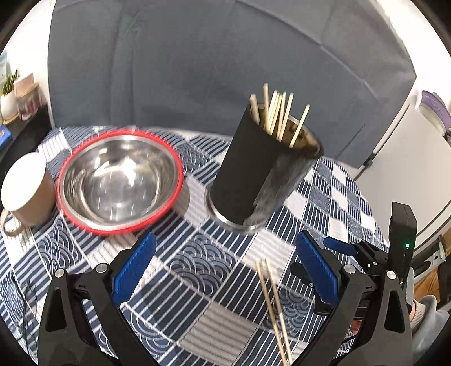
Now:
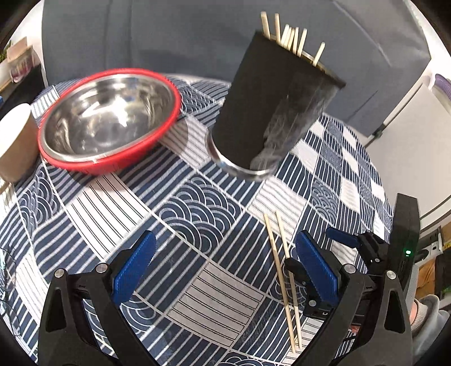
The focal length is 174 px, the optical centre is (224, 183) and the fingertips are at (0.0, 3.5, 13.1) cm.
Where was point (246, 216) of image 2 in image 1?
[240, 265]
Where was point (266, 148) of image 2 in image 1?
[256, 211]
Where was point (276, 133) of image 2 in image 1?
[264, 200]
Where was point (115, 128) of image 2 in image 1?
[126, 189]
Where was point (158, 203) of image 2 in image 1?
[168, 257]
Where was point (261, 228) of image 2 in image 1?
[254, 274]
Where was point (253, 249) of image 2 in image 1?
[247, 291]
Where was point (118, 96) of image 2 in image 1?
[127, 157]
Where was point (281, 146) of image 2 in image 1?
[269, 208]
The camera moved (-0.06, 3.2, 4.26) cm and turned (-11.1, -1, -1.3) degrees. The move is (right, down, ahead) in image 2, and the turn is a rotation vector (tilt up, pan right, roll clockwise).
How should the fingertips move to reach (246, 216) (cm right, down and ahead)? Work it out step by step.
Same point in image 1: (240, 265)
Lens distortion: too large to triangulate
Estimated depth ≈ 19.9 cm
Right of the camera = (x - centre x) × depth / focal length = (246 - 224) × 19.9 / 174 = 2.5 cm
Down from the camera = (y - centre y) × depth / focal length = (216 - 183) × 19.9 / 174 = 3.8 cm
Offset = (right, down, depth) - fingertips = (2.5, 3.8, 19.9) - (0.0, 3.5, 13.1) = (2.5, 0.3, 6.8) cm
If I closed now, would that point be between the fingertips? no
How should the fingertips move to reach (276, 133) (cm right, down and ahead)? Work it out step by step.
Same point in image 1: (264, 200)
Lens distortion: too large to triangulate
Estimated depth ≈ 16.0 cm
Right of the camera ≈ 5.1 cm
Down from the camera ≈ -4.9 cm
Offset = (right, down, depth) - fingertips = (5.1, -4.9, 16.0) - (0.0, 3.5, 13.1) = (5.1, -8.4, 2.9) cm
If I closed now, would that point be between the fingertips? no
